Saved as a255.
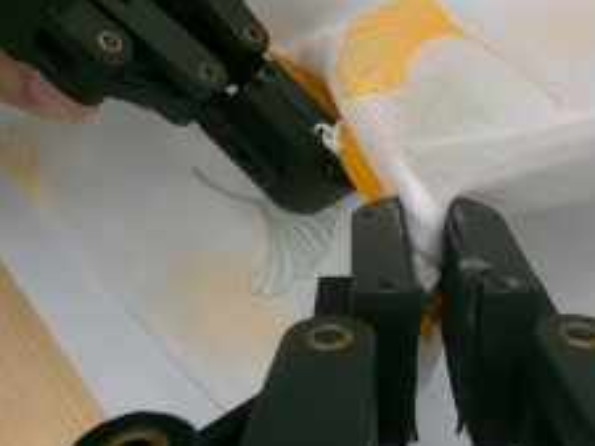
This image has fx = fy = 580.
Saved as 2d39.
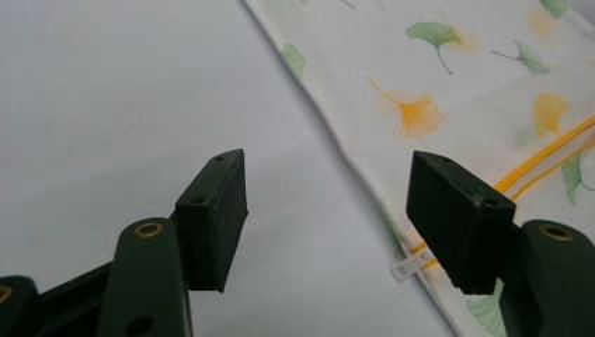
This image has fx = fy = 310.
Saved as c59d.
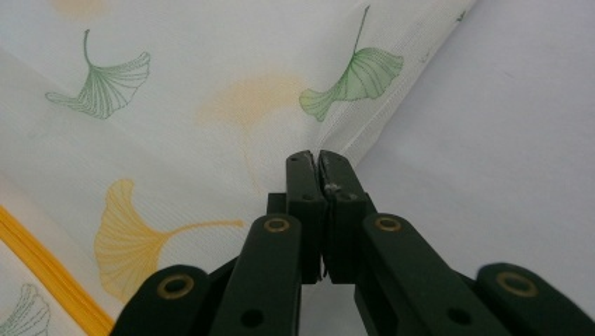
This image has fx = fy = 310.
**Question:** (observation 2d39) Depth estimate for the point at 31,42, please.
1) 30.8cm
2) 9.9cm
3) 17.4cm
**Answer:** 3

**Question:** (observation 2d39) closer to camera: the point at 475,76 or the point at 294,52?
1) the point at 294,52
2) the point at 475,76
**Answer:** 1

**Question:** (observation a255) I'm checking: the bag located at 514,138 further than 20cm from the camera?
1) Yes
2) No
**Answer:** 2

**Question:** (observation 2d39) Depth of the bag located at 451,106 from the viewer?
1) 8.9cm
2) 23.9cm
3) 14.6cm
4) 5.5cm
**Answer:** 2

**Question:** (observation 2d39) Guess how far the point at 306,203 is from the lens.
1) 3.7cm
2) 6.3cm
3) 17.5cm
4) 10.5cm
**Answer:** 3

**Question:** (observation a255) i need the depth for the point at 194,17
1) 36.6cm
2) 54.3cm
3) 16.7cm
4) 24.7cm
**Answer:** 3

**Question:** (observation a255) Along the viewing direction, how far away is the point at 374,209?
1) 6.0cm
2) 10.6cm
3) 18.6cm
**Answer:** 2

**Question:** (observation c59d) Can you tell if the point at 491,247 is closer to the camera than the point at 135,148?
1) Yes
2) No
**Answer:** 1

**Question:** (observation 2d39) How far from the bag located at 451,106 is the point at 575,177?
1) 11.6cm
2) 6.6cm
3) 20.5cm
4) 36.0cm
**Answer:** 1

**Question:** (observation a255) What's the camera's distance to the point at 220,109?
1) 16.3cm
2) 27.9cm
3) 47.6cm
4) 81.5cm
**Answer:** 1

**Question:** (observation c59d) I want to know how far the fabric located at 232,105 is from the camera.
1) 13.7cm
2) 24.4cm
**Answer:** 1

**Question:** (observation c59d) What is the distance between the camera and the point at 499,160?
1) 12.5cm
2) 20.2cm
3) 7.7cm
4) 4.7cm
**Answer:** 1

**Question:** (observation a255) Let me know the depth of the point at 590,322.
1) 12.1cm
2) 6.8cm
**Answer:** 2

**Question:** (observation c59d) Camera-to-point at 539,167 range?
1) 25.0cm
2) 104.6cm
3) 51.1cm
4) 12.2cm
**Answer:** 4

